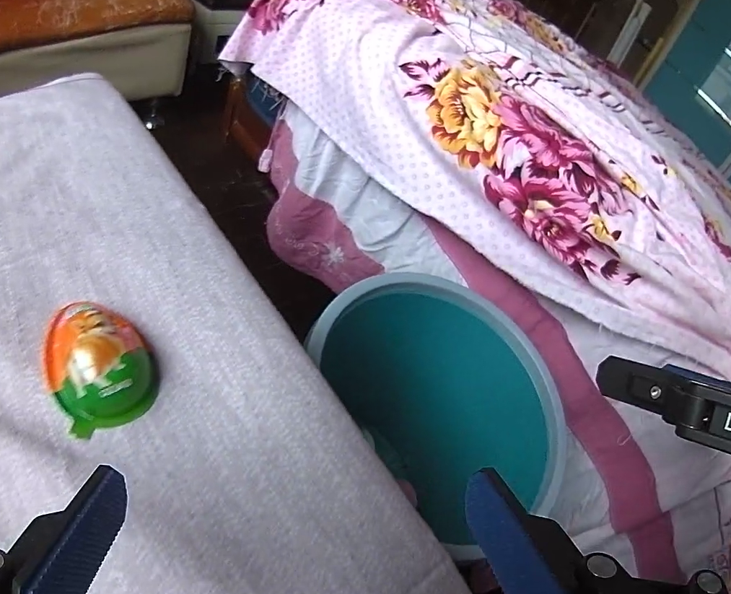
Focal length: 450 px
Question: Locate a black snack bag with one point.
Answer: I can't answer that: there isn't a black snack bag in the photo.

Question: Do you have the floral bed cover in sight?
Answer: Yep.

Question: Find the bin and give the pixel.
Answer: column 421, row 281

